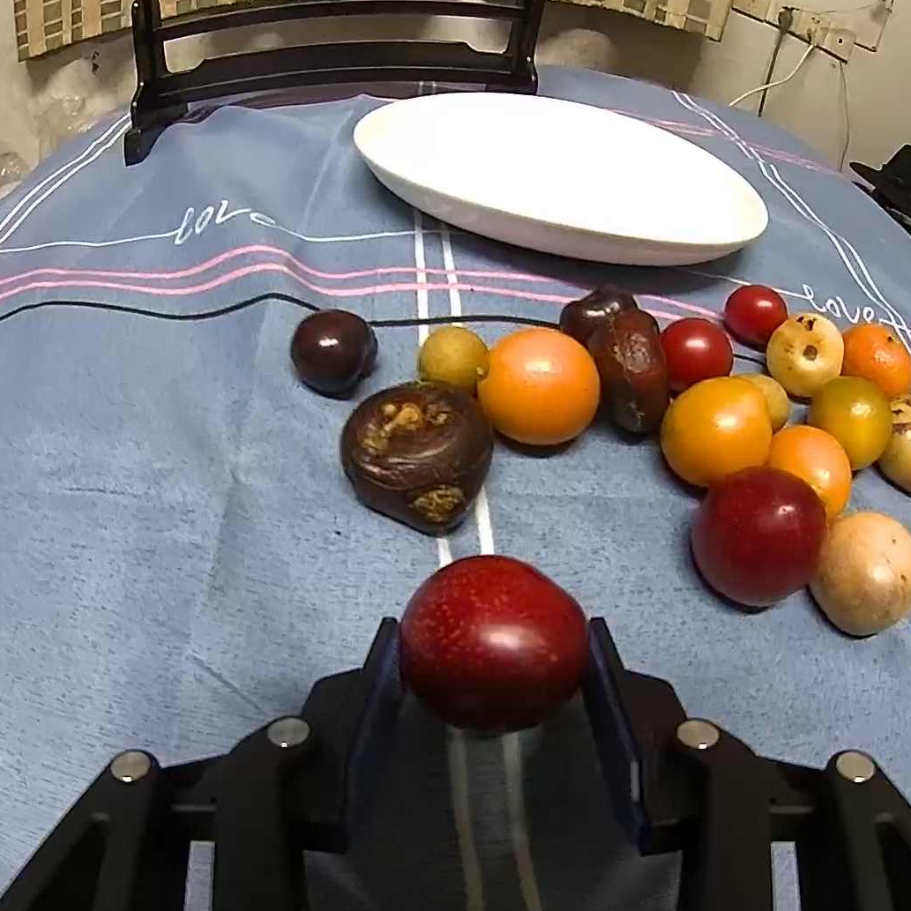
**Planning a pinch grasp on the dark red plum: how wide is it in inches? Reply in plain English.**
Measured across, the dark red plum comes to 1.5 inches.

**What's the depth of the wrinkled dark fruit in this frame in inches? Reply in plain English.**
From the lens, the wrinkled dark fruit is about 5.7 inches away.

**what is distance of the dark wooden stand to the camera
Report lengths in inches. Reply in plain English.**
The depth of the dark wooden stand is 13.4 inches.

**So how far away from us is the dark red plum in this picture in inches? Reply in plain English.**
From where the picture was taken, the dark red plum is about 3.8 inches away.

